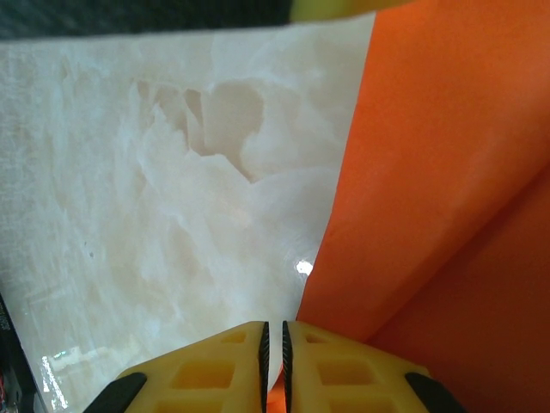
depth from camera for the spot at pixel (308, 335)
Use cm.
Around 8.0 centimetres.
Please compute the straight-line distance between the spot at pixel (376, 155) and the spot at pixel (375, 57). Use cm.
Around 2.2 centimetres, point to point.
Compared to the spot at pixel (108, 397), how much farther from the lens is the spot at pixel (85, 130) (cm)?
I'd say 12.6 centimetres.
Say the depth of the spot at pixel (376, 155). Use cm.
I'd say 7.4 centimetres.
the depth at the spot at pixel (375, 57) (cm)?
Around 7.4 centimetres.
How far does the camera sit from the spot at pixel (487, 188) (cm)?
Around 6.1 centimetres.
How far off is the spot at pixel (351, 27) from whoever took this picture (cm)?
Roughly 7.8 centimetres from the viewpoint.
